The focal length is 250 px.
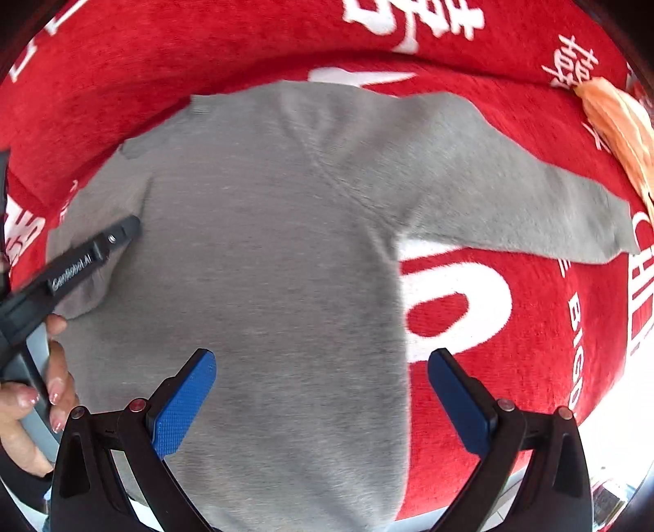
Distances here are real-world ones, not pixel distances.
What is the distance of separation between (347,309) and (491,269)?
111 millimetres

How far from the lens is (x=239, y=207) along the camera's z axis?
0.583 feet

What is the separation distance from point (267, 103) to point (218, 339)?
21.3 cm

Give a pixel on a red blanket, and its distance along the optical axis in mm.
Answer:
[511,122], 195 mm

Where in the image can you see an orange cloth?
(621, 127)

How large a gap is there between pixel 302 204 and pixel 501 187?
163mm

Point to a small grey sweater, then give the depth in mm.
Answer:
(265, 245), 168 mm

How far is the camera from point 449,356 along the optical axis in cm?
9.1

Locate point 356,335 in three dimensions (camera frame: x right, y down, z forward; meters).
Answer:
(0.021, 0.035, 0.150)

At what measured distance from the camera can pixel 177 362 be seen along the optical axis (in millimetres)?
156

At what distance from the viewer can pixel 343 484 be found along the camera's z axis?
13.4 centimetres

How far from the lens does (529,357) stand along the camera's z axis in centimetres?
14.3

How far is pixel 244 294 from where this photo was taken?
0.16 m

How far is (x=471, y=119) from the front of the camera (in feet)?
0.54

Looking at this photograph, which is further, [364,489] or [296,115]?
[296,115]

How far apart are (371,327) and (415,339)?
0.106 feet

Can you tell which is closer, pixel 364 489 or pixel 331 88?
pixel 364 489

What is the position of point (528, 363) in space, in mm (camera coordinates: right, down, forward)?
(164, 68, 143)

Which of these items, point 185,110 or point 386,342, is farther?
point 185,110

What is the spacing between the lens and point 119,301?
17.5 cm
